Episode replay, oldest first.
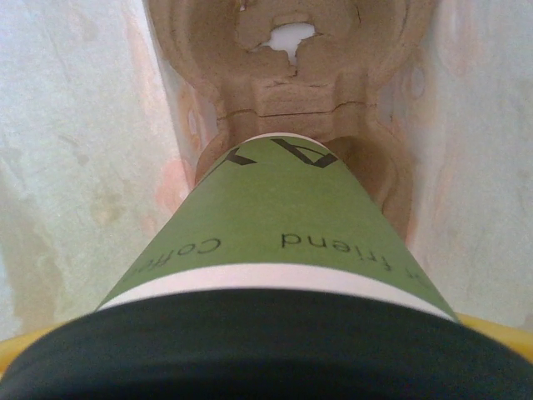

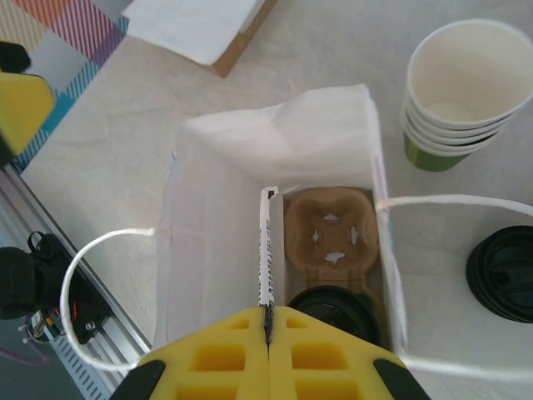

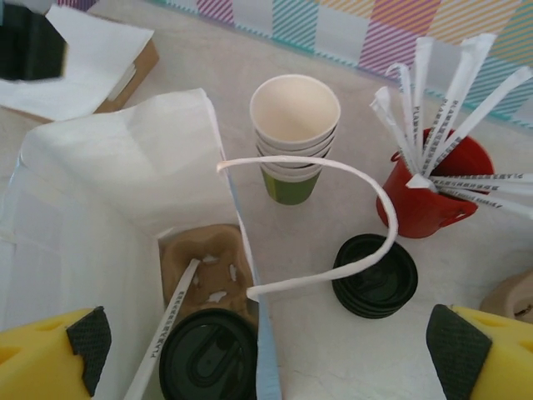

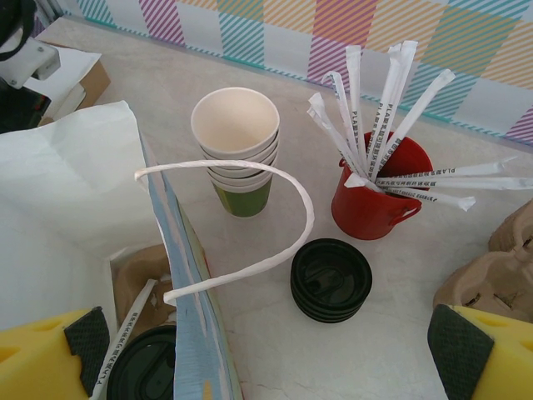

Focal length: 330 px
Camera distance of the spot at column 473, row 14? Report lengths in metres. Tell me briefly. About 0.422 m.
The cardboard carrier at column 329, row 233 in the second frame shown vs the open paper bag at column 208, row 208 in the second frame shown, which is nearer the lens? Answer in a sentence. The open paper bag is closer.
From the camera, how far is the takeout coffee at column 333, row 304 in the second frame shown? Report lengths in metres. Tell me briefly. Roughly 0.281 m.
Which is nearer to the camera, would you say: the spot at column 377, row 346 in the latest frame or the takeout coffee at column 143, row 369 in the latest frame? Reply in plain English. The takeout coffee at column 143, row 369 in the latest frame, I think.
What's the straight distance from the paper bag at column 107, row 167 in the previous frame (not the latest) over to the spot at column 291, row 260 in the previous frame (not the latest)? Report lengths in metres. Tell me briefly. Looks like 0.260 m.
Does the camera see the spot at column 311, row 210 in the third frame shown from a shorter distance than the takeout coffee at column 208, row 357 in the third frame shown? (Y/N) N
